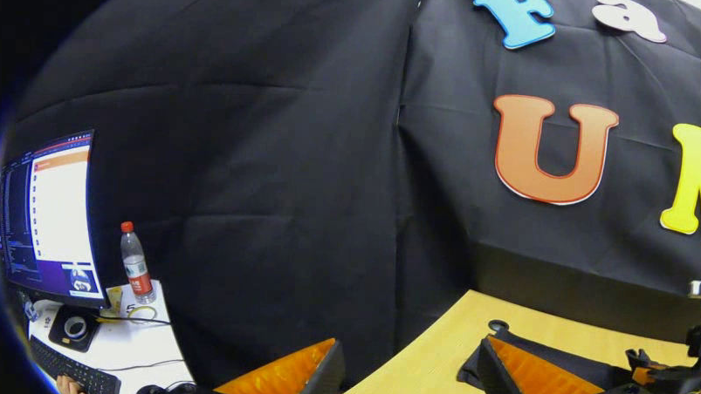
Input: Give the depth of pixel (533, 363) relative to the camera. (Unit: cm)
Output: 8.3 centimeters from the camera.
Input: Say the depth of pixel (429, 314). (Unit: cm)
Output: I'd estimate 82.0 centimeters.
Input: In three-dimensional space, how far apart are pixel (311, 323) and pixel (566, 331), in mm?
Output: Somewhere around 690 millimeters.
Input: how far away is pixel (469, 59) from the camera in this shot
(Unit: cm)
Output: Its depth is about 66.6 centimeters.
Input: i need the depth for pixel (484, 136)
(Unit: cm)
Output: Its depth is about 65.2 centimeters.
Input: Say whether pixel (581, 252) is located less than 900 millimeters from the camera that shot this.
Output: Yes.
